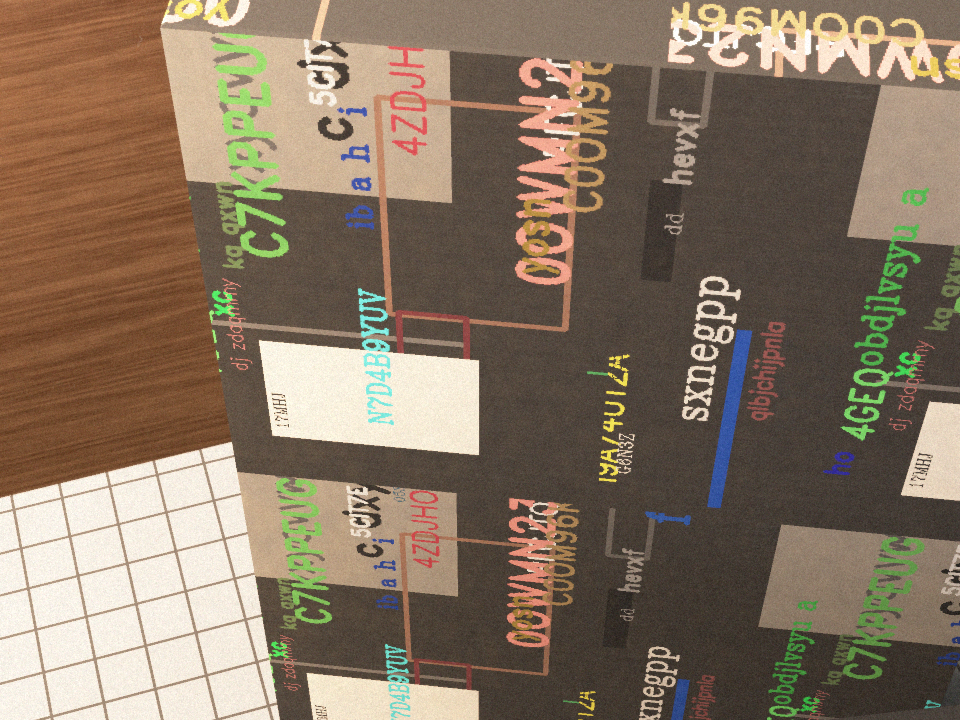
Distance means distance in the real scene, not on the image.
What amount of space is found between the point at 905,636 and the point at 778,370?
12.1 cm

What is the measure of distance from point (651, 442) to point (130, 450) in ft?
1.591

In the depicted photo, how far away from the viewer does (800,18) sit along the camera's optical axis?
1.211 feet

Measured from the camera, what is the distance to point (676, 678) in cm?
54.2

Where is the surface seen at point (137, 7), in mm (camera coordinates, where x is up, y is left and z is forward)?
(133, 129, 694)

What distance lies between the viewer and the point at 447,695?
0.566 meters

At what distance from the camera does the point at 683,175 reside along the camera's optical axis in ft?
1.257

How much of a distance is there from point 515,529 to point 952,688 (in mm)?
211

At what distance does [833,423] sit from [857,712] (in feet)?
0.459

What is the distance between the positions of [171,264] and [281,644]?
0.290 metres

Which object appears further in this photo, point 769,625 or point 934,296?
point 769,625

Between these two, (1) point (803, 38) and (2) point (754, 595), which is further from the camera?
(2) point (754, 595)

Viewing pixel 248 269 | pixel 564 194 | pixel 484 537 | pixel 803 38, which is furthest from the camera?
pixel 484 537

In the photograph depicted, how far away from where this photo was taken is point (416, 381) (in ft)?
1.467

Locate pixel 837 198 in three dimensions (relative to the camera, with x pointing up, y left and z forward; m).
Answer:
(0.034, -0.074, 0.383)

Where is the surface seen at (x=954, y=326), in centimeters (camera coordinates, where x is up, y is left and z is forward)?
(0.7, -10.6, 40.9)

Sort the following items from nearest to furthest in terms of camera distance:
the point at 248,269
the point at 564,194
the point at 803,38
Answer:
the point at 803,38, the point at 564,194, the point at 248,269

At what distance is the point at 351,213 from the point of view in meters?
0.404

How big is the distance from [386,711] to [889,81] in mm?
296

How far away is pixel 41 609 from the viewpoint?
2.109 ft

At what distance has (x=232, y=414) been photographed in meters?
0.466

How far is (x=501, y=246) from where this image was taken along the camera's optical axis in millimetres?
406

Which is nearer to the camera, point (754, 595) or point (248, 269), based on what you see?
point (248, 269)
